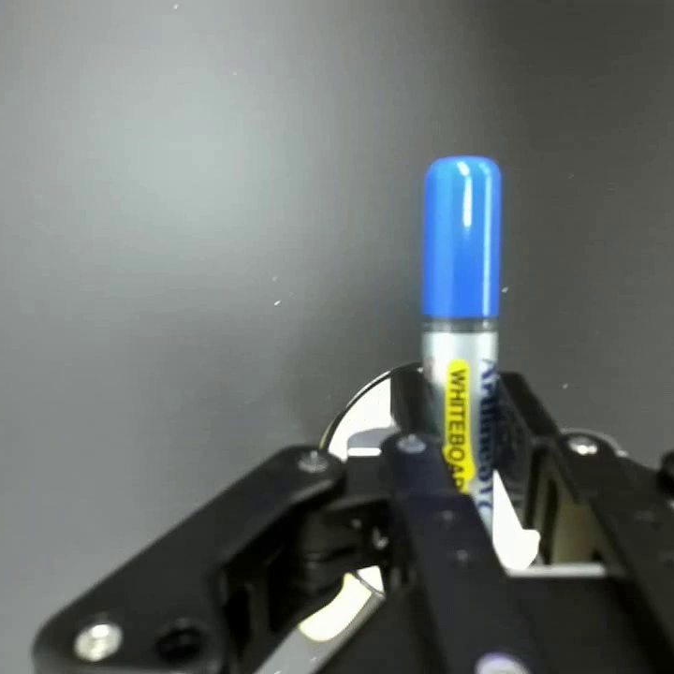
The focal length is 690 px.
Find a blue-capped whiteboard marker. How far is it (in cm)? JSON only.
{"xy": [461, 268], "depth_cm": 16.0}
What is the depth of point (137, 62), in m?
0.36
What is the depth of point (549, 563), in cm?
13.1
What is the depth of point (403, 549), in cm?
9.7
